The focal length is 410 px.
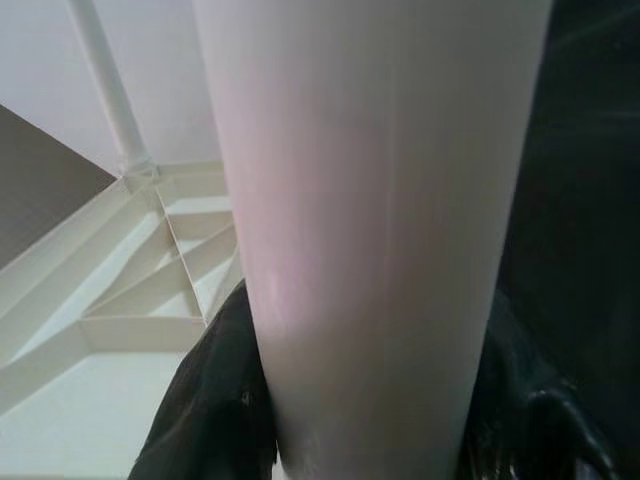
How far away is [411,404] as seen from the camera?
0.058m

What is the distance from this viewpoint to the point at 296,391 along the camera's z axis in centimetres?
6.0

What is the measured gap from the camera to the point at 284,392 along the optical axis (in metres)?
0.062

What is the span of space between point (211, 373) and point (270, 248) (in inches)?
0.83

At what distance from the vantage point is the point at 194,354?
0.212 ft

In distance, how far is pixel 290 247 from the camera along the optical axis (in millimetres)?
54

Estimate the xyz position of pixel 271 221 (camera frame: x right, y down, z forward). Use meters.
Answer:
(-0.007, -0.002, 0.055)

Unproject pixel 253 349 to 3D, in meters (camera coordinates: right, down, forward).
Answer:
(-0.010, 0.018, 0.063)

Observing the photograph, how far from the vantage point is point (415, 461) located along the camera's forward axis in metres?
0.061

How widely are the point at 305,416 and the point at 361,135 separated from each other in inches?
1.66

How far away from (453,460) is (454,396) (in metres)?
0.013

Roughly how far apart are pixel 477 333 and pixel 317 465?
0.033m

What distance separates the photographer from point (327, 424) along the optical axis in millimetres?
60

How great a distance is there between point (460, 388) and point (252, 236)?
0.123 feet

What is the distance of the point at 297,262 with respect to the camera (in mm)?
54

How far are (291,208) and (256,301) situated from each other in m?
0.016

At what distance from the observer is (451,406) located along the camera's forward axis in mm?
60

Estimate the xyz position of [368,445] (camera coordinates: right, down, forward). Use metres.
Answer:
(0.007, 0.031, 0.060)
